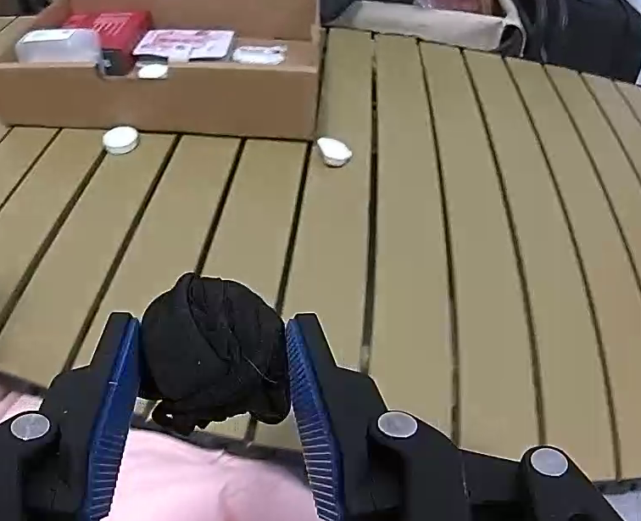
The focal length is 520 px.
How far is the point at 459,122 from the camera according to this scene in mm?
495

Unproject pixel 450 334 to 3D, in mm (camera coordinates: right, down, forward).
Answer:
(86, 49, 333)

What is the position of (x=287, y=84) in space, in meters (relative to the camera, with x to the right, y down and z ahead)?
(-0.024, -0.140, 0.402)

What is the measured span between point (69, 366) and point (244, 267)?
0.13 meters

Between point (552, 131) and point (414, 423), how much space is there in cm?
50.2

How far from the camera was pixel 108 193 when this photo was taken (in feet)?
1.26

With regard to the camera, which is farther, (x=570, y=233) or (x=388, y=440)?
(x=570, y=233)

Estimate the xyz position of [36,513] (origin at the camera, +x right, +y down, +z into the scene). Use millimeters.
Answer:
(-38, 39, 61)

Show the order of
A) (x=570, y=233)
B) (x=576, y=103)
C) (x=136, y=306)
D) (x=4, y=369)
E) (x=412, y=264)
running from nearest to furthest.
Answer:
(x=4, y=369)
(x=136, y=306)
(x=412, y=264)
(x=570, y=233)
(x=576, y=103)

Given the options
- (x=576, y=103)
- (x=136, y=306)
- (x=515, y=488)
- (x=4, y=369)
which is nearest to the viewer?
(x=515, y=488)

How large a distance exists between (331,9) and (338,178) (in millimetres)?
300

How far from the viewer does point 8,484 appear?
6.0 cm

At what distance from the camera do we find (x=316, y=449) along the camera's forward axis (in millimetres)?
90

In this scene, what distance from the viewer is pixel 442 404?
0.985ft

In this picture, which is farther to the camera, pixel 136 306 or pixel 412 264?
pixel 412 264

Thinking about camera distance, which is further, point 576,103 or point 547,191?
point 576,103

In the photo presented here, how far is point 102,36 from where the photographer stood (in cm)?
48.5

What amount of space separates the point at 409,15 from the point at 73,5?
0.43 metres

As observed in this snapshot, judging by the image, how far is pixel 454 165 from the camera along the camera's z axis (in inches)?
17.66

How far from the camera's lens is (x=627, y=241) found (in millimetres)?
405

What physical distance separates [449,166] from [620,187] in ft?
0.61

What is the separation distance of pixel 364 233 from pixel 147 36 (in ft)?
1.17

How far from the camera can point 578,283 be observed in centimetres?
37.0
